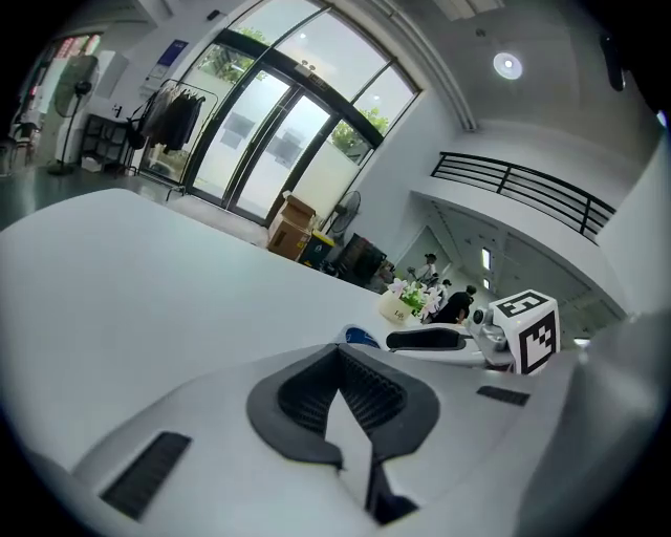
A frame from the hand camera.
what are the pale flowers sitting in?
a small cream-colored pot
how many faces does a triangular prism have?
five faces
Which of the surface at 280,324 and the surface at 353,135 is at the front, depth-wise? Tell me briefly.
Looks like the surface at 280,324.
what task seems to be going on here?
it's not clear, but a gripper seems to be held over a mostly empty white table, maybe about to pick something up.
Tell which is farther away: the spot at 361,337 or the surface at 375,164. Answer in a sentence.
The surface at 375,164 is more distant.
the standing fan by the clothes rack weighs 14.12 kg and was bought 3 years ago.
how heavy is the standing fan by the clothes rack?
it weighs 14.12 kg.
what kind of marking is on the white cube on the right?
it has black and white square marker patterns on its faces.
